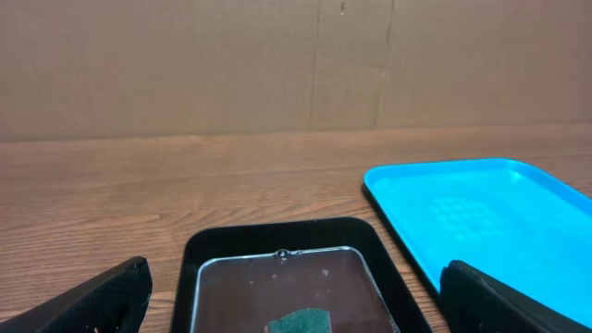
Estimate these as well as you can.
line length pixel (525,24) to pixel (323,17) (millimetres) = 432
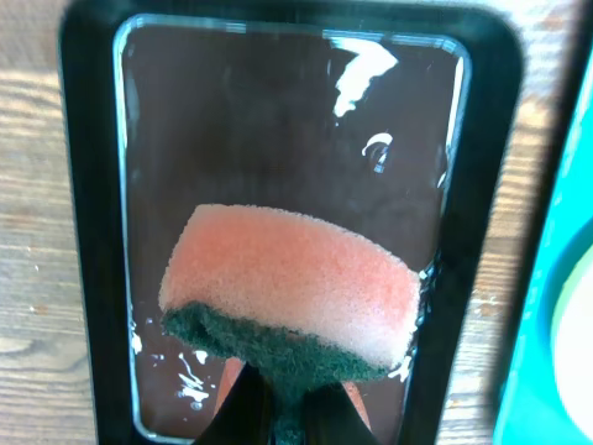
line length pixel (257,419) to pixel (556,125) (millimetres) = 217
